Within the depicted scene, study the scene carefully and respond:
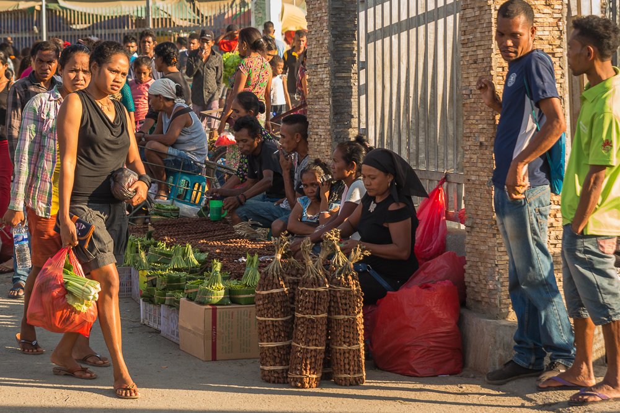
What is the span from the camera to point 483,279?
212 inches

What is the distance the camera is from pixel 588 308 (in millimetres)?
4445

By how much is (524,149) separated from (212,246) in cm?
359

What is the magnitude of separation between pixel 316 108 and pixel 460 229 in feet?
8.20

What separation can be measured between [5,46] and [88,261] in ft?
39.9

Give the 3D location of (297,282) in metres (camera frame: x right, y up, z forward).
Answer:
(-0.07, -0.46, 5.21)

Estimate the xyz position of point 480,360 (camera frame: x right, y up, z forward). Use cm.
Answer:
(104, -94, 530)

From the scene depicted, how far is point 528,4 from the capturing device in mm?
4875

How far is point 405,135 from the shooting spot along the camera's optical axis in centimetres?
730

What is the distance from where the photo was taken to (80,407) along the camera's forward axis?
4672mm

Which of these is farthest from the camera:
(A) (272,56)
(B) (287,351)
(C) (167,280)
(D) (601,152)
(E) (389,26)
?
(A) (272,56)

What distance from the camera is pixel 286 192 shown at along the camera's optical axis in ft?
27.6

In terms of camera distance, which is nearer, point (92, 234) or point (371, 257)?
point (92, 234)

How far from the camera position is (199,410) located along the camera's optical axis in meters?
4.64

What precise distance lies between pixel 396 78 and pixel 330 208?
4.21ft

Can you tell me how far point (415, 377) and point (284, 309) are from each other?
2.99ft

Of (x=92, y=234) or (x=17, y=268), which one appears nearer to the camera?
(x=92, y=234)

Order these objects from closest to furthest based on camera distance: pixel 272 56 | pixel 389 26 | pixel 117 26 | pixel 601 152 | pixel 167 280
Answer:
pixel 601 152
pixel 167 280
pixel 389 26
pixel 272 56
pixel 117 26

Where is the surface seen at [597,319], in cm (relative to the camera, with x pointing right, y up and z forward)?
(146, -57, 439)

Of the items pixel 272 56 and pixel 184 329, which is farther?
pixel 272 56

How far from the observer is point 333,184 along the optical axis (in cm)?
736

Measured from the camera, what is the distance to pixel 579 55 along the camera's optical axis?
445 cm

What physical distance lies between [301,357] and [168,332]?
1.56 meters
